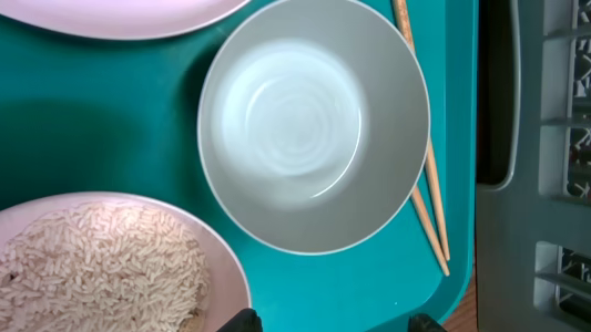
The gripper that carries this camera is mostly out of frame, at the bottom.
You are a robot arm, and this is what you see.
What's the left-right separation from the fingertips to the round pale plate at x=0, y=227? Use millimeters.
125 millimeters left

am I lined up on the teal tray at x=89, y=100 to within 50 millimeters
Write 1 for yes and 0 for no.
0

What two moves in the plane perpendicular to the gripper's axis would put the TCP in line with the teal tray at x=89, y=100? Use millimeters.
112 millimeters left, 42 millimeters up

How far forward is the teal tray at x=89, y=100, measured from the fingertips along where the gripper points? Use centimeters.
9.5 centimeters

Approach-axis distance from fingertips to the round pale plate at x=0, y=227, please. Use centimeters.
4.5 centimeters

